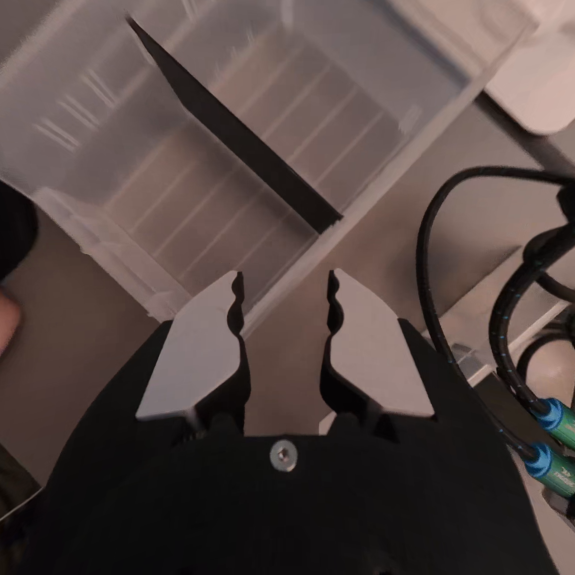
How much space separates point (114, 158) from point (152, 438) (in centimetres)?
25.9

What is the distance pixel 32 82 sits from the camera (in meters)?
0.150

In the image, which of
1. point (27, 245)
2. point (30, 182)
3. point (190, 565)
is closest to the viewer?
point (190, 565)

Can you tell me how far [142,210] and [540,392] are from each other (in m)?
0.423

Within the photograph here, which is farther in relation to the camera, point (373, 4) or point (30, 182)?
point (373, 4)

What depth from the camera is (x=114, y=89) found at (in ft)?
0.593

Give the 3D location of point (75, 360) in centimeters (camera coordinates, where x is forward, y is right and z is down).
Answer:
(24.5, -21.5, 7.4)

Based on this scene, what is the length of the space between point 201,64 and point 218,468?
0.987 feet

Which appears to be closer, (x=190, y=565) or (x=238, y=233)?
(x=190, y=565)

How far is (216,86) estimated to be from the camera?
0.791ft

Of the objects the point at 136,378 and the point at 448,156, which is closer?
the point at 136,378

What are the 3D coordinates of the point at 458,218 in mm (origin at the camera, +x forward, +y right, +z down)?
(234, 165, -67)

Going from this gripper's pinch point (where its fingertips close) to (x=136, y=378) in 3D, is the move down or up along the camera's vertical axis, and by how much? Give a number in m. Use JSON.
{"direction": "down", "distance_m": 0.034}

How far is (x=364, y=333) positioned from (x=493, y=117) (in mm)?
290

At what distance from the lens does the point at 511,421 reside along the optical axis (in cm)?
15.4

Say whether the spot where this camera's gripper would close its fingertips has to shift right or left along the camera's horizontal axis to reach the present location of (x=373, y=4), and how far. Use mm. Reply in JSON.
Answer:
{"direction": "right", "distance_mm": 80}

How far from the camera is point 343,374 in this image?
7.1 cm

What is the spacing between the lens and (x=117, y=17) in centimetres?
15.6

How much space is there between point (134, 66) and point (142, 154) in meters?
0.075

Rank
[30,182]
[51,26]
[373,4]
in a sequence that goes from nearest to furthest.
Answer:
[51,26], [30,182], [373,4]

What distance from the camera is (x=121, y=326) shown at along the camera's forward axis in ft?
0.799

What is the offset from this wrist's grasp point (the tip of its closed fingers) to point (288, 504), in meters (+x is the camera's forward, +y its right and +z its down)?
(-0.101, 0.001, 0.046)

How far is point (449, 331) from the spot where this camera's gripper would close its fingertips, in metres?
0.189

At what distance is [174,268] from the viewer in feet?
0.792

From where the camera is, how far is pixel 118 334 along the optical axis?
244 mm

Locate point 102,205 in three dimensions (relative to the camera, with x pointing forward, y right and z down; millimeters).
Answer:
(243, -186, -83)

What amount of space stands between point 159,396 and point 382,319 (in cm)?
7.8
